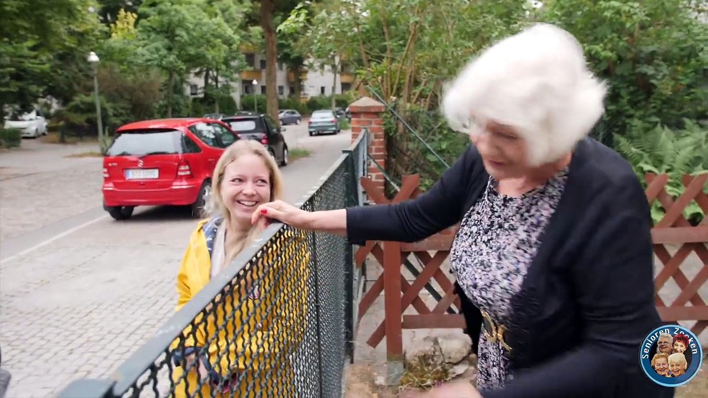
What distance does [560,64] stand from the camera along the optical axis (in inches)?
53.8

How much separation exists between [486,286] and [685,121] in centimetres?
872

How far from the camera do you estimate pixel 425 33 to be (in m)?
8.70

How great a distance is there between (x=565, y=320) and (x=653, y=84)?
8664 mm

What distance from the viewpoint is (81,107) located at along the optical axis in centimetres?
2866

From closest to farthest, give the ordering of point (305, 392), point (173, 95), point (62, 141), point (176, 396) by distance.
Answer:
point (176, 396) → point (305, 392) → point (62, 141) → point (173, 95)

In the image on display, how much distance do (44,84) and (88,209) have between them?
19.3 meters

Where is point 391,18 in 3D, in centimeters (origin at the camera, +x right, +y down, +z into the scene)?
(56, -270, 886)

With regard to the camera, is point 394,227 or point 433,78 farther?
point 433,78

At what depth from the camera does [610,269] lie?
1.29 metres

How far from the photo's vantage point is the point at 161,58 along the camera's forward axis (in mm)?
28625

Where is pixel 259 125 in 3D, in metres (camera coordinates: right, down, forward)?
(-2.67, -2.09, 16.77)

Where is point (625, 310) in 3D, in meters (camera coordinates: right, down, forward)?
(0.59, 0.24, 1.29)

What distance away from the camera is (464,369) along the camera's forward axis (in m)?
4.11

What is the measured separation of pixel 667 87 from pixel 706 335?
500cm

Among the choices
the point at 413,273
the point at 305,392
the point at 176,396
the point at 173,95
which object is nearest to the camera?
the point at 176,396

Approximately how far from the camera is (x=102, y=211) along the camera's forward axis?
1134 centimetres

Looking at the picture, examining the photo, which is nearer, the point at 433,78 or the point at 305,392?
the point at 305,392

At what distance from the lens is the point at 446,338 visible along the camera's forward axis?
4262mm

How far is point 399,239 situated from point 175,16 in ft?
91.5

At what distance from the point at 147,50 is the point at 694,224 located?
2614 cm

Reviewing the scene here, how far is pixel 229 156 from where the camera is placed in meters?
2.38

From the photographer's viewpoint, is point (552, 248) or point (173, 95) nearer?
point (552, 248)
